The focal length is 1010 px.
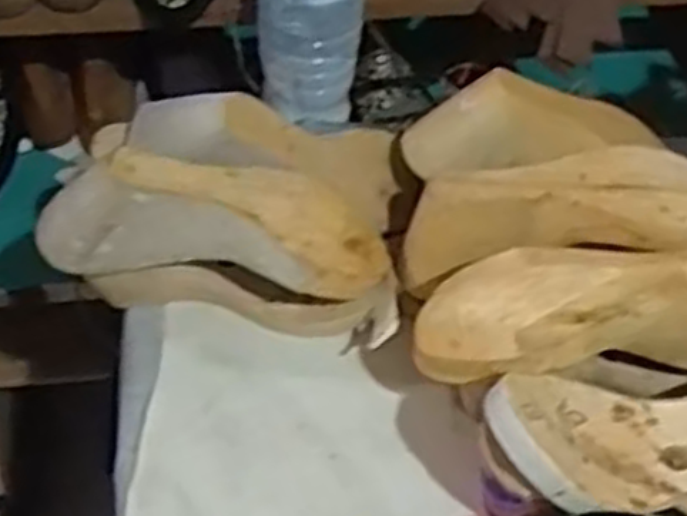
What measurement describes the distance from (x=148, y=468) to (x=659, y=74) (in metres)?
0.777

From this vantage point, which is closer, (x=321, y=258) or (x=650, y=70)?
(x=321, y=258)

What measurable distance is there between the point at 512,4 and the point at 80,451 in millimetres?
873

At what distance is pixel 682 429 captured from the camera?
1.993ft

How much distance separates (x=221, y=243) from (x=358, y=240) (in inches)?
3.98

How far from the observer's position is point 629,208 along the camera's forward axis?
26.25 inches

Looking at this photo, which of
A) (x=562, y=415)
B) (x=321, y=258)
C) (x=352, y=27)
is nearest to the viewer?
(x=562, y=415)

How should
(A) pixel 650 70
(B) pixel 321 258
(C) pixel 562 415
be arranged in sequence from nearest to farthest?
(C) pixel 562 415, (B) pixel 321 258, (A) pixel 650 70

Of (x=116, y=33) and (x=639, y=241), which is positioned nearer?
(x=639, y=241)

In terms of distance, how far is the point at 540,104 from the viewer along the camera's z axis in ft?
2.261

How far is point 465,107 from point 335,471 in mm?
260

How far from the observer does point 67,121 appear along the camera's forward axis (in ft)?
3.254

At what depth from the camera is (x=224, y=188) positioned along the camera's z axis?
0.632 metres

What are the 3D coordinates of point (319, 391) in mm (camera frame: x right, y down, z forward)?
(-17, 91, 704)

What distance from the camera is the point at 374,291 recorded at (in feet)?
2.305

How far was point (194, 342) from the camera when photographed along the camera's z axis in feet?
2.318

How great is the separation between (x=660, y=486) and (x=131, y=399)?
33.4cm

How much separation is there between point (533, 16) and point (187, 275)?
41.1 cm

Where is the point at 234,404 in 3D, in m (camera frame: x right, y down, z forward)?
(-0.074, 0.099, 0.689)

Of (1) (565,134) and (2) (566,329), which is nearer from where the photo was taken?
(2) (566,329)

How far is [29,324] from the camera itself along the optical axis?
1256mm

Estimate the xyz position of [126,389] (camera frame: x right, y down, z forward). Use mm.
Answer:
(-148, 89, 686)

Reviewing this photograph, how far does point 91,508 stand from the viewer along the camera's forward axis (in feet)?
4.649
